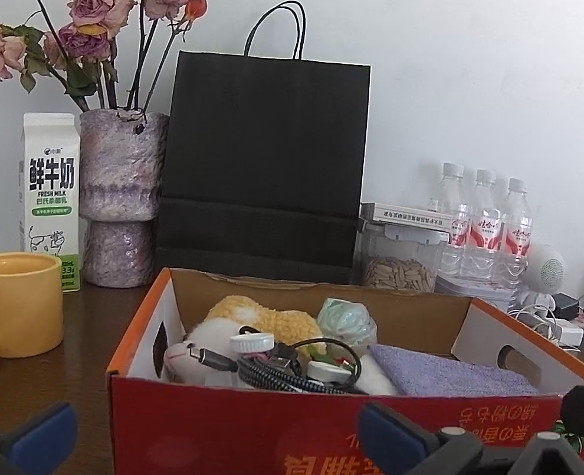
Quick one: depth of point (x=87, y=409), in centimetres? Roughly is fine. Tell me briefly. The distance from the camera to point (x=87, y=409) is 26 centimetres.
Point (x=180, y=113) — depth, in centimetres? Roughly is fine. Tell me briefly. The distance between the lens and point (x=180, y=113) is 54 centimetres.
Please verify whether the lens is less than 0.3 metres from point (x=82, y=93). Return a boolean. false
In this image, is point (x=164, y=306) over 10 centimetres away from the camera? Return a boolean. true
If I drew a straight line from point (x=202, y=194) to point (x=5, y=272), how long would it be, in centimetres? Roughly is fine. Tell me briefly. The real-world distance between point (x=202, y=194) and point (x=5, y=272) is approximately 27 centimetres.
